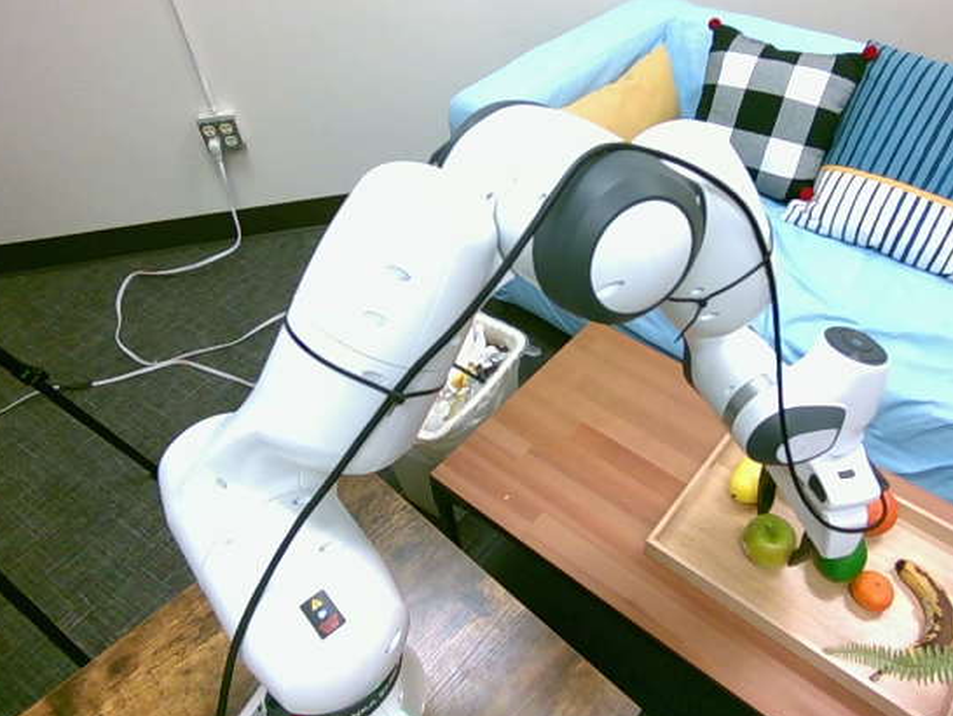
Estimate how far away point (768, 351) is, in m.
0.74
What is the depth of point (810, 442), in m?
0.69
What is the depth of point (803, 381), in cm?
68.9
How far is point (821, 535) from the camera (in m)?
0.80
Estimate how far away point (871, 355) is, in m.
0.68
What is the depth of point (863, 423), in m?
0.74
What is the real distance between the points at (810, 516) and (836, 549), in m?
0.05
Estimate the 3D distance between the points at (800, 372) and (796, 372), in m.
0.003
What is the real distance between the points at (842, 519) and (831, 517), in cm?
1.1
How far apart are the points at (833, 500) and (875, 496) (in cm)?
4.8
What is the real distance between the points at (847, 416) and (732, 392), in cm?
11.4
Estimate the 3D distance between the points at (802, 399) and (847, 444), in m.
0.12
